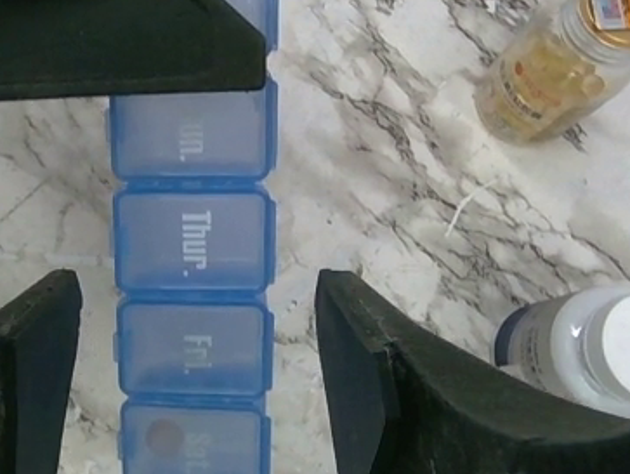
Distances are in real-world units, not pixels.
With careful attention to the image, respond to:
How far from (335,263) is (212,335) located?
168mm

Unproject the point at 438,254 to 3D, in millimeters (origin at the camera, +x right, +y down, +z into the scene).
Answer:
(59, 8, 344)

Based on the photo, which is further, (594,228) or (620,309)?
(594,228)

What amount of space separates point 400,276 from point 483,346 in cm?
5.0

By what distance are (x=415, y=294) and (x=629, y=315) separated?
10.2 cm

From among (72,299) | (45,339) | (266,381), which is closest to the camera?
(45,339)

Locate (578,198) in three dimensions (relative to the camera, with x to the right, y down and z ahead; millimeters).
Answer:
(132, -20, 361)

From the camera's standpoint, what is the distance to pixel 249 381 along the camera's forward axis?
176 mm

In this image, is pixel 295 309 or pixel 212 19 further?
pixel 295 309

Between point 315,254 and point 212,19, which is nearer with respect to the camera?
point 212,19

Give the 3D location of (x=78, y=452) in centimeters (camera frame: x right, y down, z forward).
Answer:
(-10.6, 9.6, 29.9)

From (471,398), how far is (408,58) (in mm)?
307

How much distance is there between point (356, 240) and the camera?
33.9 centimetres

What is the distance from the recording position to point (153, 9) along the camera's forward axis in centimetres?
14.1

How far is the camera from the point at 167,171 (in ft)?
0.528

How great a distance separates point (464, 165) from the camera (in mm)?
356

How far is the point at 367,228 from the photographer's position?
0.341m

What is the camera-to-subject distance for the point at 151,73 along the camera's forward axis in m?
0.145

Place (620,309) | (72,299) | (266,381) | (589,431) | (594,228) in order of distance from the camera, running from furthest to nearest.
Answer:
(594,228) → (620,309) → (266,381) → (72,299) → (589,431)

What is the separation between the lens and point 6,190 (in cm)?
31.8

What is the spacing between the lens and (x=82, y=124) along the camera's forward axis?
0.331m

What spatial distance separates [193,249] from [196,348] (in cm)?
2.6
